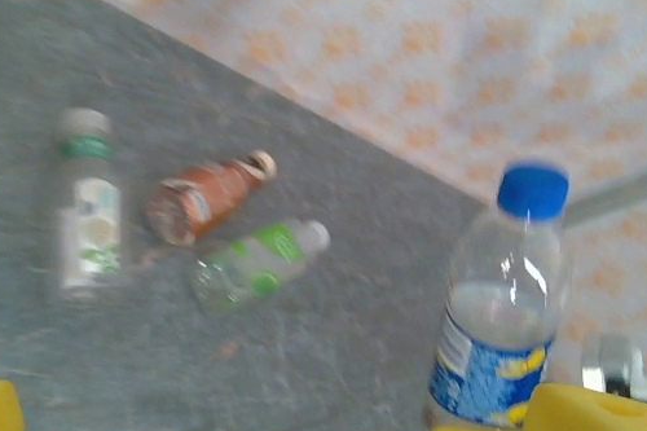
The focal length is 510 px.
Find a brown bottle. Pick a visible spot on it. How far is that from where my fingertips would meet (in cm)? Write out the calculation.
Where the fingertips would meet: pixel (271, 405), depth ≈ 9.4 cm
Brown bottle: pixel (192, 202), depth ≈ 43.8 cm
Forward = object depth - fingertip depth = 43.8 - 9.4 = 34.4 cm
Right of the fingertips ≈ -6.4 cm
Down from the fingertips ≈ -4.7 cm
Straight-line distance = sqrt(forward^2 + right^2 + down^2) = sqrt(34.4^2 + (-6.4)^2 + (-4.7)^2) = 35.3 cm
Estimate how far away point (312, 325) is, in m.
0.55
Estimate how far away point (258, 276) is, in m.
0.46
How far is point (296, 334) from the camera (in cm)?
53.0
